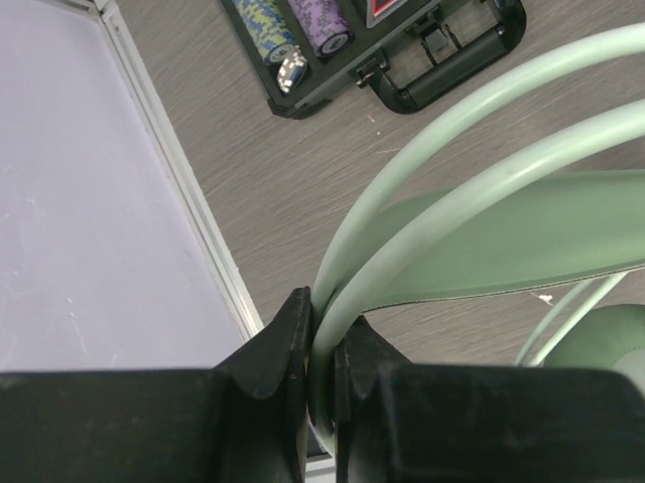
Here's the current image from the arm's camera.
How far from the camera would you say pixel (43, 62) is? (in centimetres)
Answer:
55.9 cm
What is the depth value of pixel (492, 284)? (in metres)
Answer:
0.102 m
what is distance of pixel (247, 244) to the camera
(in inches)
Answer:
21.7 in
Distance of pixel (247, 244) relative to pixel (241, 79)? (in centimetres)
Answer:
19.8 cm
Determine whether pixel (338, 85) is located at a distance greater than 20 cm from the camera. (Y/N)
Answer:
Y
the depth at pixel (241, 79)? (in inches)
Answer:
20.3 in
